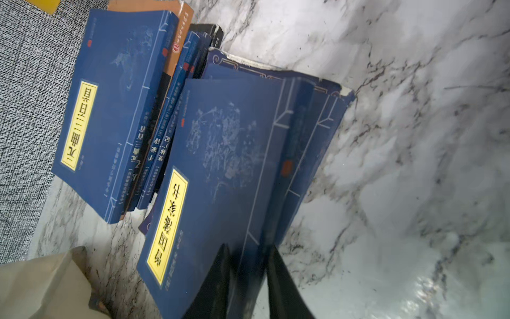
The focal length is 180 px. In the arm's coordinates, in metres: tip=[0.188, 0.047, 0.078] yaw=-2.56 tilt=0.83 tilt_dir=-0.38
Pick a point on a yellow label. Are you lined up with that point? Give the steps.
Yellow label: at (87, 91)
Going straight down, the gripper lands at: (250, 257)
Gap right in the picture ≈ -0.202 m
Gap up in the picture ≈ 0.135 m
Picture right, in the arm's axes = (cos(yaw), sin(yaw)) = (cos(-2.56), sin(-2.56)) = (-0.836, -0.549)
Picture up, in the arm's axes = (-sin(yaw), cos(yaw)) = (0.549, -0.836)
Move = gap right × picture right + gap up × picture up = -0.202 × (-0.836, -0.549) + 0.135 × (0.549, -0.836) = (0.243, -0.002) m
New position = tip + move = (0.188, 0.047) + (0.243, -0.002) = (0.431, 0.045) m
Length of the move = √(0.243² + (-0.002)²) = 0.243 m
Lined up (within 0.02 m)? 0.243 ≥ 0.02, so no
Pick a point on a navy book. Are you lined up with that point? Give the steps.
Navy book: at (188, 52)
Going straight down, the gripper lands at: (250, 257)
Gap right in the picture ≈ -0.080 m
Gap up in the picture ≈ 0.158 m
Picture right, in the arm's axes = (cos(yaw), sin(yaw)) = (cos(-2.56), sin(-2.56)) = (-0.836, -0.549)
Picture up, in the arm's axes = (-sin(yaw), cos(yaw)) = (0.549, -0.836)
Move = gap right × picture right + gap up × picture up = -0.080 × (-0.836, -0.549) + 0.158 × (0.549, -0.836) = (0.154, -0.088) m
New position = tip + move = (0.188, 0.047) + (0.154, -0.088) = (0.342, -0.041) m
Length of the move = √(0.154² + (-0.088)²) = 0.177 m
Lined up (within 0.02 m)? 0.177 ≥ 0.02, so no
